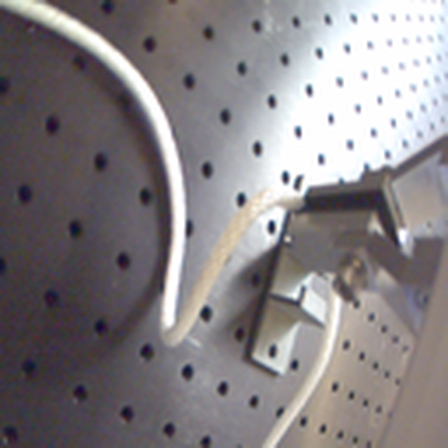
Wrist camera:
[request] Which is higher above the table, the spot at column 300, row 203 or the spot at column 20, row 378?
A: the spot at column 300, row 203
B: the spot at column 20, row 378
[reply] A: the spot at column 300, row 203
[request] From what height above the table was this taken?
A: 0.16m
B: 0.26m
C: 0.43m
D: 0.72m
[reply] A: 0.16m
